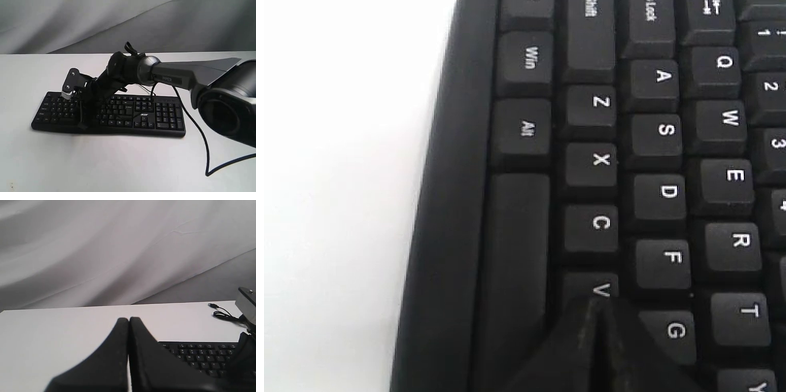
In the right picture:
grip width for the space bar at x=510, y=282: 1.7 cm
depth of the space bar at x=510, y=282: 13.1 cm
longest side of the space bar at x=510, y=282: 5.2 cm
